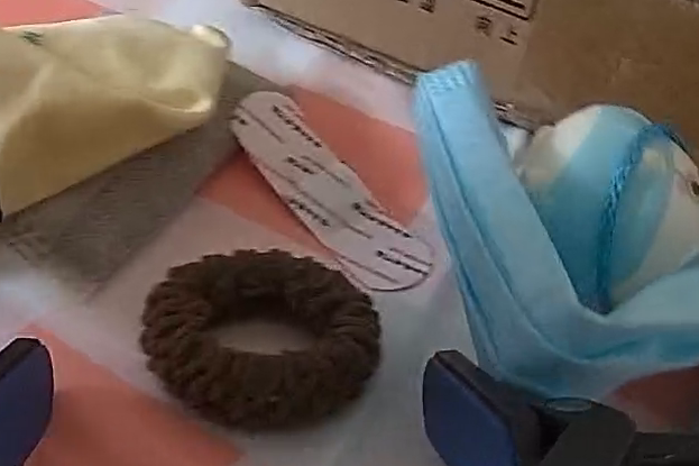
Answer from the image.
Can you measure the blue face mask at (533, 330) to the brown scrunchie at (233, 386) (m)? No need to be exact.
about 0.06 m
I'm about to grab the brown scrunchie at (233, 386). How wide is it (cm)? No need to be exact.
about 5 cm
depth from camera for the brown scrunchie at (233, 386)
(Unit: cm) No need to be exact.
about 15 cm
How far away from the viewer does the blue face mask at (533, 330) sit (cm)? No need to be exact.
about 12 cm
